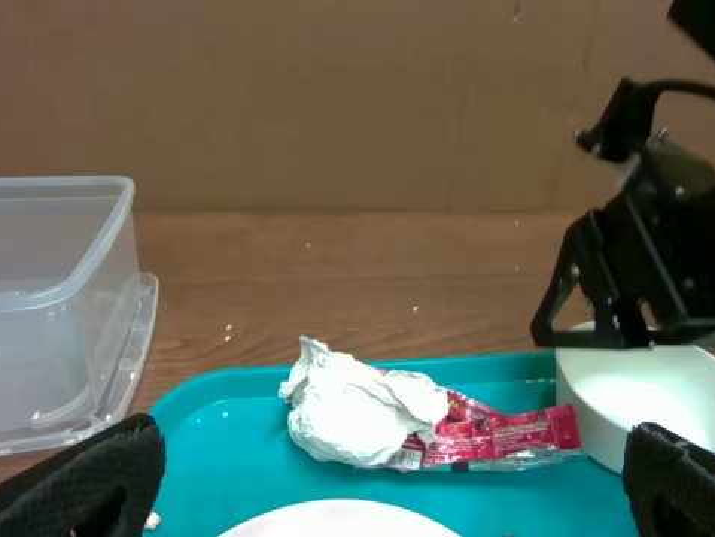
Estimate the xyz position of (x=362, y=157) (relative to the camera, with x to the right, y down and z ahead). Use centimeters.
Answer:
(0.7, -13.5, 58.9)

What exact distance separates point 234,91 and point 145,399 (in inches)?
13.77

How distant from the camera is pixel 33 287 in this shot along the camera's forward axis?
0.438 metres

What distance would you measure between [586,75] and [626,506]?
48.9cm

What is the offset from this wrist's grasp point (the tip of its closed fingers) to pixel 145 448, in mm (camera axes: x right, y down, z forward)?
(-46, -1, -2)

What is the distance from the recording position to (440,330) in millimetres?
410

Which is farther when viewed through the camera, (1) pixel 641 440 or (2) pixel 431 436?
(2) pixel 431 436

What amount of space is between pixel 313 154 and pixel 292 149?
25 millimetres

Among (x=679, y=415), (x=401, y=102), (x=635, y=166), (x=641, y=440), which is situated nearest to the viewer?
(x=641, y=440)

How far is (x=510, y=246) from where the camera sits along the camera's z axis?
0.550m

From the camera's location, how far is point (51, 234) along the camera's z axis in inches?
16.36

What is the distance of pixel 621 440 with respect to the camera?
258mm

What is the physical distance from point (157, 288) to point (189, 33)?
272 millimetres

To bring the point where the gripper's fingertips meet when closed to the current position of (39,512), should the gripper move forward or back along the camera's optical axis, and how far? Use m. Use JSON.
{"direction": "back", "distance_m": 0.028}

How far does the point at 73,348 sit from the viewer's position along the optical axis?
0.280 metres

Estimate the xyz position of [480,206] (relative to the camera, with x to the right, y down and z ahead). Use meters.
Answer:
(0.164, -0.082, 0.634)

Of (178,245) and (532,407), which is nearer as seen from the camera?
(532,407)

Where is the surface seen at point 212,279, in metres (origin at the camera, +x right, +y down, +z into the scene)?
(-0.136, 0.011, 0.471)

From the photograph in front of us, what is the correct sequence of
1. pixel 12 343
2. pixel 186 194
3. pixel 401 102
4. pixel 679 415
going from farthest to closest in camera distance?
pixel 186 194
pixel 401 102
pixel 679 415
pixel 12 343

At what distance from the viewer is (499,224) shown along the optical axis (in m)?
0.603

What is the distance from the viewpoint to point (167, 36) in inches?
20.18

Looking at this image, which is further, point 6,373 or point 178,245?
point 178,245

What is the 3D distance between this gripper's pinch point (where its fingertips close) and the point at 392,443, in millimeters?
180

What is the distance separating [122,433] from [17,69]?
0.579 meters

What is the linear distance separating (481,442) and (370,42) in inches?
17.00

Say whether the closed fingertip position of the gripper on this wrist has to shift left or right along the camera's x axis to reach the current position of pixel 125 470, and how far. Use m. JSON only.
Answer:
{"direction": "left", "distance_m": 0.046}

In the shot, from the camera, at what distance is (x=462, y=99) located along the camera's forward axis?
22.16 inches
